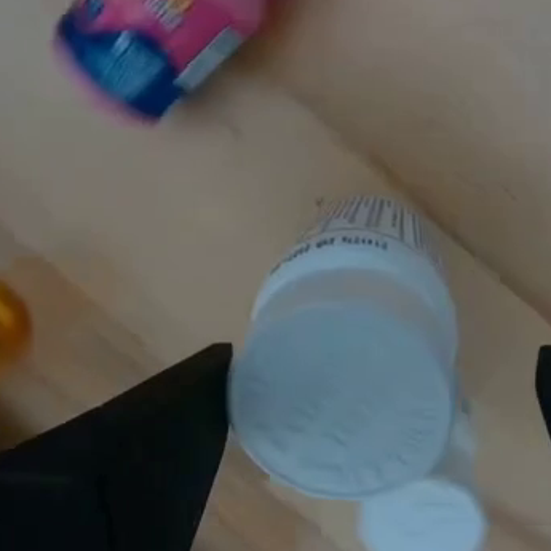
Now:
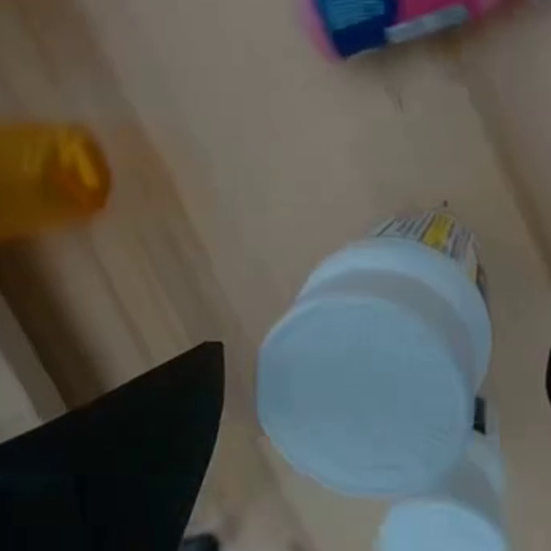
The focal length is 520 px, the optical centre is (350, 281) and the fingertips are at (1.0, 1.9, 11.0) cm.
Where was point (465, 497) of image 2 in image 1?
[445, 473]
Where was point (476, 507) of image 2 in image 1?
[454, 479]
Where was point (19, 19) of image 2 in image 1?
out of view
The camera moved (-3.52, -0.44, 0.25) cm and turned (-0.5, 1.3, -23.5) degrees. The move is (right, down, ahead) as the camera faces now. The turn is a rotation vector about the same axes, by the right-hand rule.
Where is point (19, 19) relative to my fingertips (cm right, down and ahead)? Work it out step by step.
Match in image 1: out of view, so can't triangulate
Depth by eye ≈ 19.5 cm
Right of the camera ≈ -12.6 cm
Down from the camera ≈ -10.0 cm
Offset = (right, down, depth) − fingertips = (-12.6, -10.0, 19.5) − (1.0, 1.9, 11.0) = (-13.6, -11.9, 8.5) cm
Would the fingertips close on that exact spot? no
